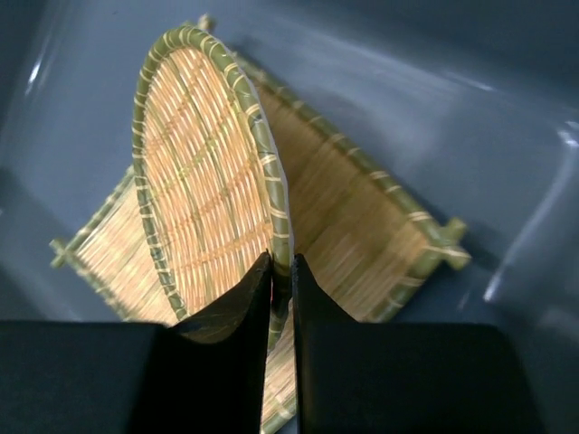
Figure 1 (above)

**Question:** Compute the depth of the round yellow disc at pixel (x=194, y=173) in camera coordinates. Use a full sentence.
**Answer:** From the viewpoint of this photo, the round yellow disc at pixel (x=194, y=173) is 19.7 centimeters away.

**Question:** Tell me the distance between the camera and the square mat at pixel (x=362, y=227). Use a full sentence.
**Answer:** In this image, the depth of the square mat at pixel (x=362, y=227) is roughly 18.8 centimeters.

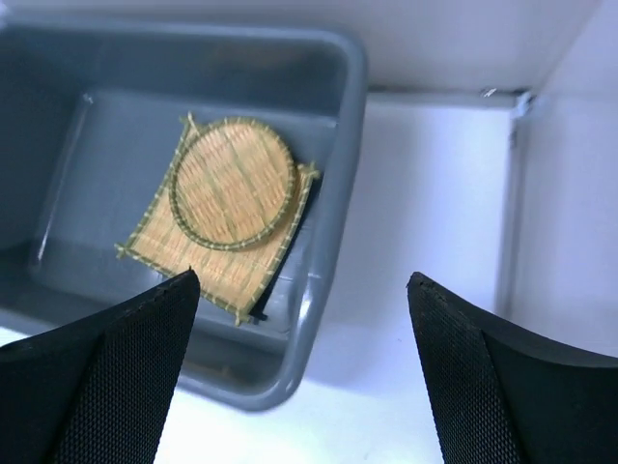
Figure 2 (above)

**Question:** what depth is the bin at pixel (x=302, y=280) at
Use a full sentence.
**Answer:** From the viewpoint of this photo, the bin at pixel (x=302, y=280) is 34.8 centimeters away.

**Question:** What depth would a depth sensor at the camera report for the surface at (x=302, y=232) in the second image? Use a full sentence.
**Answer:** The surface at (x=302, y=232) in the second image is at a depth of 49.7 centimeters.

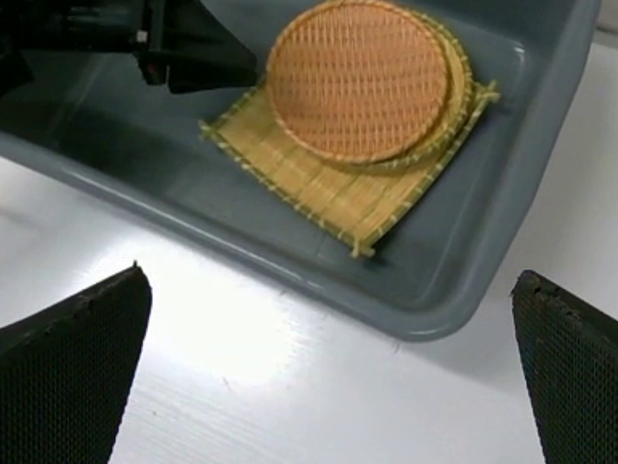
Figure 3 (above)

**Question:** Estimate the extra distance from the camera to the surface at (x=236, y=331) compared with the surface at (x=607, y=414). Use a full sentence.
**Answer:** Behind the surface at (x=607, y=414), at a greater camera distance, sits the surface at (x=236, y=331), by 51.5 centimeters.

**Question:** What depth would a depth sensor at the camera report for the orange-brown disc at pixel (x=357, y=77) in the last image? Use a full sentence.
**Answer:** From where the picture was taken, the orange-brown disc at pixel (x=357, y=77) in the last image is about 63.2 centimeters away.

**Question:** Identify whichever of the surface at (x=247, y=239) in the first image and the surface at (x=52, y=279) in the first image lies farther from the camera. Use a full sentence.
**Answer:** Of the surface at (x=247, y=239) in the first image and the surface at (x=52, y=279) in the first image, the camera is farther from the surface at (x=52, y=279) in the first image.

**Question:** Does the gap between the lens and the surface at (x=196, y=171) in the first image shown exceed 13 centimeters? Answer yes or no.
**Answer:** yes

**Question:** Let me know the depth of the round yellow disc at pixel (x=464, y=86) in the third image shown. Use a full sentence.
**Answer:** The round yellow disc at pixel (x=464, y=86) in the third image shown appears at a camera distance of 60.3 centimeters.

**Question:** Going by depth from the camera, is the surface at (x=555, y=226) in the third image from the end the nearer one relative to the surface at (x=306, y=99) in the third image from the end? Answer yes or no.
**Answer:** yes

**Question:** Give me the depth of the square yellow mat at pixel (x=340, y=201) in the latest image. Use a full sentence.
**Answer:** The distance from the camera to the square yellow mat at pixel (x=340, y=201) in the latest image is 60.9 centimeters.

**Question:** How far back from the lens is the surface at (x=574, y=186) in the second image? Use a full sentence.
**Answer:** The distance between the lens and the surface at (x=574, y=186) in the second image is 35.9 centimeters.

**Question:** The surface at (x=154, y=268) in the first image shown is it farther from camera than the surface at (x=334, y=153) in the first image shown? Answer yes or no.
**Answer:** yes

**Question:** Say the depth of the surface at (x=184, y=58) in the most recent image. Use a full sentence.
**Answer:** From the lens, the surface at (x=184, y=58) in the most recent image is about 52.3 centimeters away.

